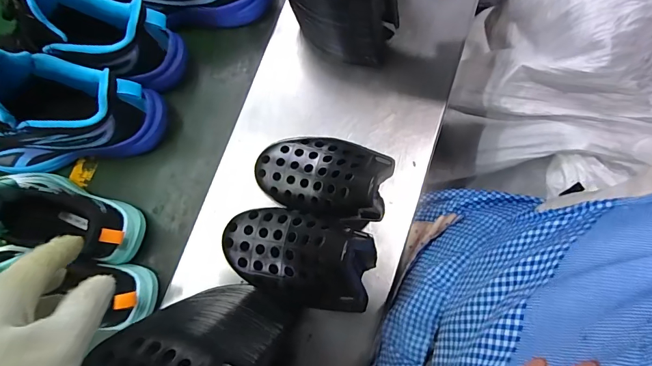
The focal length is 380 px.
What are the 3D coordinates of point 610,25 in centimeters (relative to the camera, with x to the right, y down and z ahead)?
(37.9, -21.0, 50.7)

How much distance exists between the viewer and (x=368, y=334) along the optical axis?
447mm

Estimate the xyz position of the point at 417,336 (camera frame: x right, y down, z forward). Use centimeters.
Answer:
(8.3, 14.0, 34.5)

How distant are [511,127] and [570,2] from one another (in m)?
0.188

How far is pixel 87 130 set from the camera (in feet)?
1.330

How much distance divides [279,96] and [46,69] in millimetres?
290

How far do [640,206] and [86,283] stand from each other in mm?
311

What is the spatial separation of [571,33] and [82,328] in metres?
0.650

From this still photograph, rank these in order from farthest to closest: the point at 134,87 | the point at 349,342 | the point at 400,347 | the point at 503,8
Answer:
the point at 503,8
the point at 349,342
the point at 134,87
the point at 400,347

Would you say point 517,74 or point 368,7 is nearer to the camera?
point 368,7

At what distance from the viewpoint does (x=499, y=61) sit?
574 mm

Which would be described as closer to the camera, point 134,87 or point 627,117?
point 134,87

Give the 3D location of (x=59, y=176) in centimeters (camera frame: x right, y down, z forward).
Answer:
(-32.3, -0.8, 46.2)

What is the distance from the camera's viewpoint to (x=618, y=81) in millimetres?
528

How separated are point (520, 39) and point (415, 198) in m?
0.324

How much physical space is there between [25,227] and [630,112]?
78.0 cm

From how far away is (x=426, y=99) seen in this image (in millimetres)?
464

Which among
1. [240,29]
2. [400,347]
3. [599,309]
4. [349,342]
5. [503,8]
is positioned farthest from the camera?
[503,8]

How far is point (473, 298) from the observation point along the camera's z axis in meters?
0.307

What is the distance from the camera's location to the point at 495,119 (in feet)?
1.923

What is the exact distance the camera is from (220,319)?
31.3 cm

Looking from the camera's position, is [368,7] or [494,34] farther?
[494,34]

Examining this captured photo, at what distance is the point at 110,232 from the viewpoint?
15.06 inches
